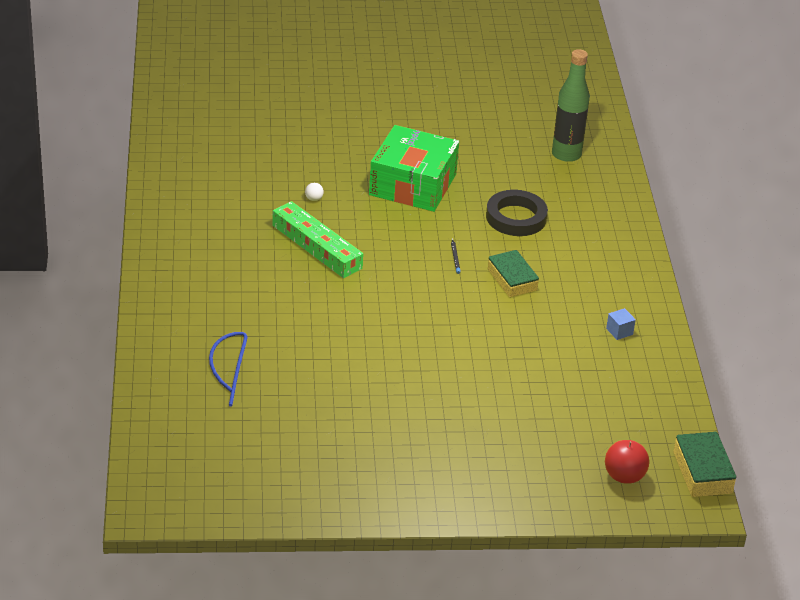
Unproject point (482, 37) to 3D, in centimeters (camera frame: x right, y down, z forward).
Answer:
(17.7, -56.2, 426.5)

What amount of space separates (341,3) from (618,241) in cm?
97.3

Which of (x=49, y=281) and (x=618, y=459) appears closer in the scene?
(x=618, y=459)

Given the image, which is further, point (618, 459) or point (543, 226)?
point (543, 226)

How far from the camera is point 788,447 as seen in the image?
435.8 cm

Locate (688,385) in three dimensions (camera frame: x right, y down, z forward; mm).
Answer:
(496, 147, 3427)

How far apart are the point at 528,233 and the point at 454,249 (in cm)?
15.4

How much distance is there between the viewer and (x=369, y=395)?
11.029ft

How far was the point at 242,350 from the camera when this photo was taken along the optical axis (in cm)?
342.3

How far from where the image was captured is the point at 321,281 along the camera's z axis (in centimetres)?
359.1

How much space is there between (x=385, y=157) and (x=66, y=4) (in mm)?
2138

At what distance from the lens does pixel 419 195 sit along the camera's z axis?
3.760m

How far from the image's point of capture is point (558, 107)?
3.870m

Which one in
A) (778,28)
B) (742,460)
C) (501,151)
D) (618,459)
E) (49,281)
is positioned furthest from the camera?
(778,28)

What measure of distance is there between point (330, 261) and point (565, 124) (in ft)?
1.923

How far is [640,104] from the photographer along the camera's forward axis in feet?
17.649

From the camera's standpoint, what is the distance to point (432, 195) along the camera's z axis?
12.301 feet
